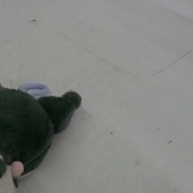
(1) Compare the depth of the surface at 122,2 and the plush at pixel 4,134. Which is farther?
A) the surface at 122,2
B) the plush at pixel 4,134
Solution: A)
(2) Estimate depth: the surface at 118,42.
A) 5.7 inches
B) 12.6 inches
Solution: B)
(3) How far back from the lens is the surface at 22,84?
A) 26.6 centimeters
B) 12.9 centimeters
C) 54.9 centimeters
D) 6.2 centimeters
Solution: A)
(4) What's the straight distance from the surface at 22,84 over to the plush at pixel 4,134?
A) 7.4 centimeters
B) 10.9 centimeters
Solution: B)
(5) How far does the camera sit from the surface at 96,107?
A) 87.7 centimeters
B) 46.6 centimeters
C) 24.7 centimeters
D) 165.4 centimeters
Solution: C)
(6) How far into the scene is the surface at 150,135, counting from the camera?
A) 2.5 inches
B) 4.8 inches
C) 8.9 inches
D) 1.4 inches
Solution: C)
